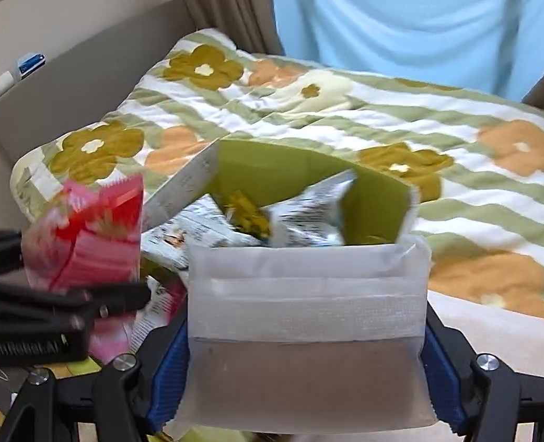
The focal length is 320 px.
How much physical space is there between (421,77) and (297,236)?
124.0cm

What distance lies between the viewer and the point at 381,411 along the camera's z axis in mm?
88

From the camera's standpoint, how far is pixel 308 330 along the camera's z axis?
3.57 inches

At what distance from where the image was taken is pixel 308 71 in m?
1.090

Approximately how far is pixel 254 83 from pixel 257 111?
0.172 meters

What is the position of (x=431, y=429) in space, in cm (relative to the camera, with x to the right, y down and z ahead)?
(14.5, 20.2, 22.9)

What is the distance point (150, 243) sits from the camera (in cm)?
27.8

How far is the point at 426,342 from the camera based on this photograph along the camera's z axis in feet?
0.282

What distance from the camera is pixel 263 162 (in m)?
0.364

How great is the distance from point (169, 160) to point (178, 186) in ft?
1.826

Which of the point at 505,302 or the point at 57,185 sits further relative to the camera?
the point at 57,185

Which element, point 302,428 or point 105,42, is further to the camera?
point 105,42

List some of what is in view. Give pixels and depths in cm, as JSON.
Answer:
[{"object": "brown filling", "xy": [308, 384], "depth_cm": 9.0}]

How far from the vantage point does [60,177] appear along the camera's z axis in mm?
793

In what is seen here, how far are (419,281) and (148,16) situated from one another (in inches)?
58.45

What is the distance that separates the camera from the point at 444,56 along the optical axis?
3.422ft

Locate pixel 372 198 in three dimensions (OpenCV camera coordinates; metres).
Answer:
(0.098, -0.022, 0.303)

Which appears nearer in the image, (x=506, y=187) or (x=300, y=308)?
(x=300, y=308)
